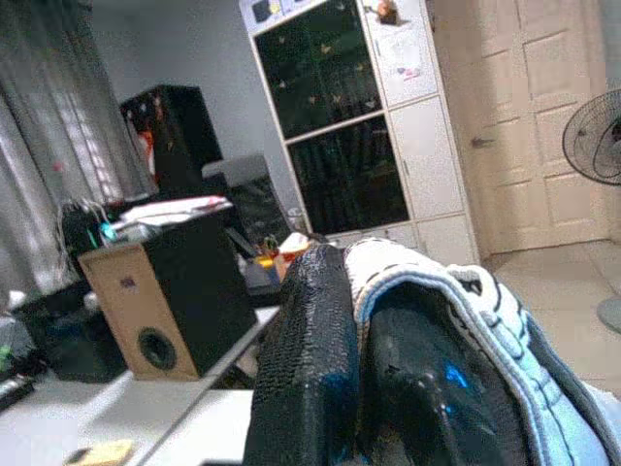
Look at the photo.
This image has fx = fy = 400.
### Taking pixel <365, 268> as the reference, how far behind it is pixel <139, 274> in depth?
Approximately 830 mm.

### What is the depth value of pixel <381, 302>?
Approximately 75 mm.

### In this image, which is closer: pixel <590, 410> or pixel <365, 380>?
Pixel <365, 380>.

